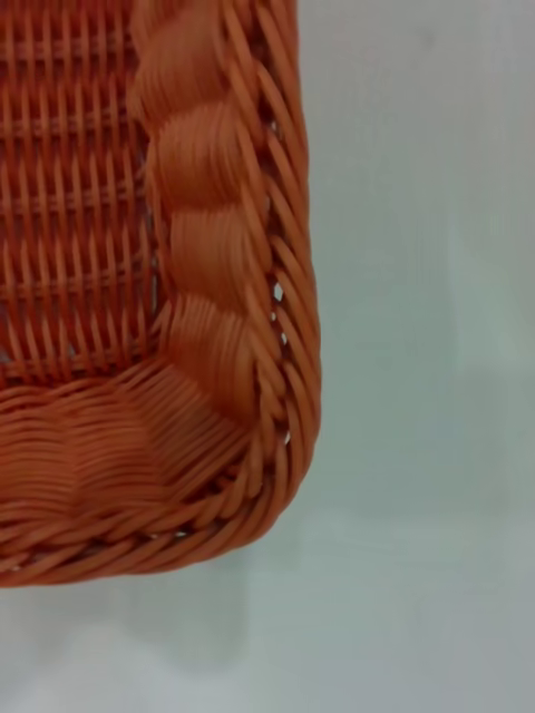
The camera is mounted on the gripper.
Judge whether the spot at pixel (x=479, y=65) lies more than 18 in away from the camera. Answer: no
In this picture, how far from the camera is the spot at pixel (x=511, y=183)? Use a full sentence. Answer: Measured from the camera, the spot at pixel (x=511, y=183) is 10 in away.
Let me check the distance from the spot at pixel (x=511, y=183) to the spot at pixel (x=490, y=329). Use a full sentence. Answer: The actual distance between the spot at pixel (x=511, y=183) and the spot at pixel (x=490, y=329) is close to 2 in.
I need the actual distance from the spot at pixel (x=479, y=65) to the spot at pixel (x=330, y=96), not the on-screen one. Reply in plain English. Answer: Straight-line distance, the spot at pixel (x=479, y=65) to the spot at pixel (x=330, y=96): 2 in.
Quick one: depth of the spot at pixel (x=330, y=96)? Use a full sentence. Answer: Seen from the camera, the spot at pixel (x=330, y=96) lies at a depth of 10 in.
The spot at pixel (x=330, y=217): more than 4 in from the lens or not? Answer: yes
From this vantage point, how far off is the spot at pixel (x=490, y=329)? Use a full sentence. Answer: The spot at pixel (x=490, y=329) is at a depth of 10 in.
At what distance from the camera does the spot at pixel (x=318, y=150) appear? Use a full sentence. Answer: Relative to the camera, the spot at pixel (x=318, y=150) sits at a depth of 10 in.
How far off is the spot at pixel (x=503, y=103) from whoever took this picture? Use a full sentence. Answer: The distance from the camera to the spot at pixel (x=503, y=103) is 10 in.
